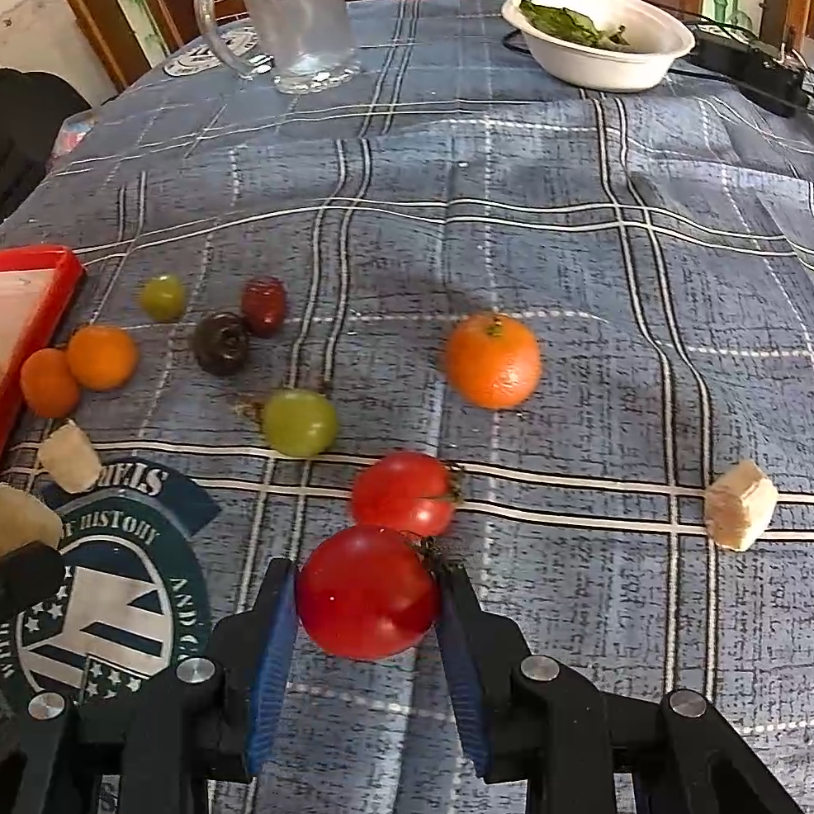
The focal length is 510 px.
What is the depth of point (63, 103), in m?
0.92
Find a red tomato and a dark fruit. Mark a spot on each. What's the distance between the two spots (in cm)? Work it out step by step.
Red tomato: at (365, 592), depth ≈ 10.3 cm
Dark fruit: at (218, 343), depth ≈ 21.0 cm
Difference across the image ≈ 9.7 cm
Depth difference = 21.0 - 10.3 = 10.7 cm
Total distance = √(difference across the image² + depth difference²) = √(9.7² + 10.7²) = 14.4 cm
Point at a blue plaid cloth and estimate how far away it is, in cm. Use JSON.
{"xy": [722, 298], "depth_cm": 18.7}
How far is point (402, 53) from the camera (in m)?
0.36
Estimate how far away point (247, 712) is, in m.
0.07
